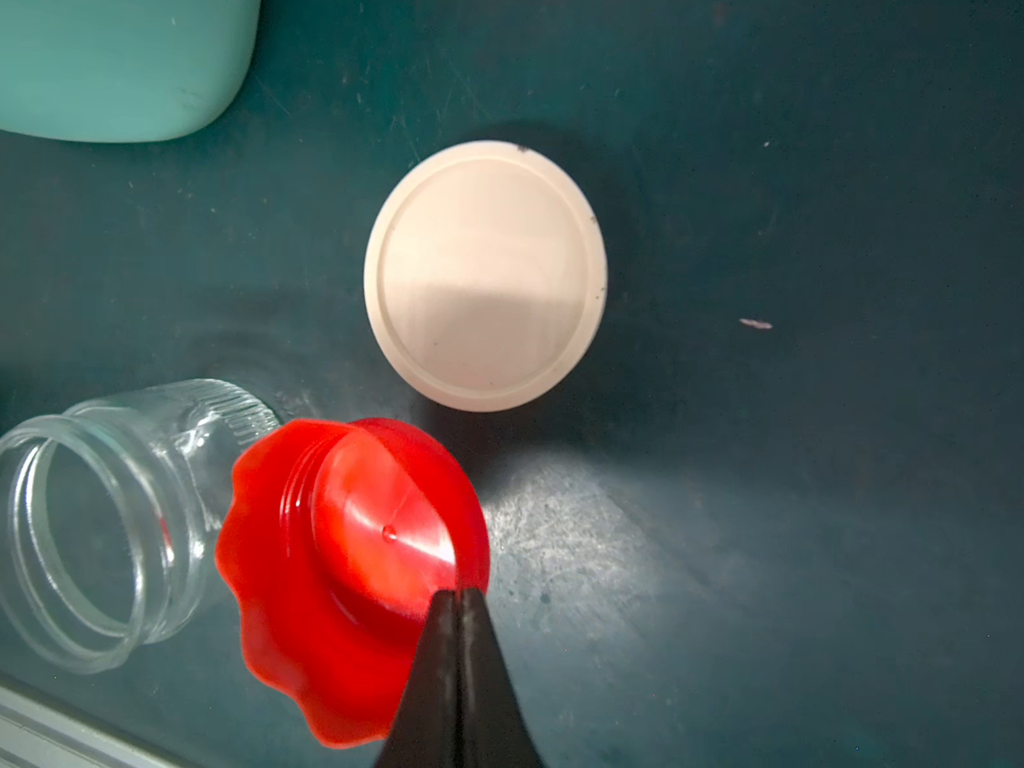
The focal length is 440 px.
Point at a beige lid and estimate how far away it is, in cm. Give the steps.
Location: (486, 255)
Edge pixels: (364, 276), (606, 276)
Span in pixels = 606 - 364 = 242 px
Actual span ≈ 8.2 cm
Distance = focal length · actual span / span in pixels = 440 · 8.2 / 242 = 14.9 cm
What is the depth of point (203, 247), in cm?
20.2
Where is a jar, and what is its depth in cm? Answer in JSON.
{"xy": [147, 464], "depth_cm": 14.3}
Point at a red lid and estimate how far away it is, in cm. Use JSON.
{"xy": [303, 551], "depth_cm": 12.9}
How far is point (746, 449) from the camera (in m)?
0.141
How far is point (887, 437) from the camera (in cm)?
12.9
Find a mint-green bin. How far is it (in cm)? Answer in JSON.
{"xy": [68, 62], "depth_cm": 14.4}
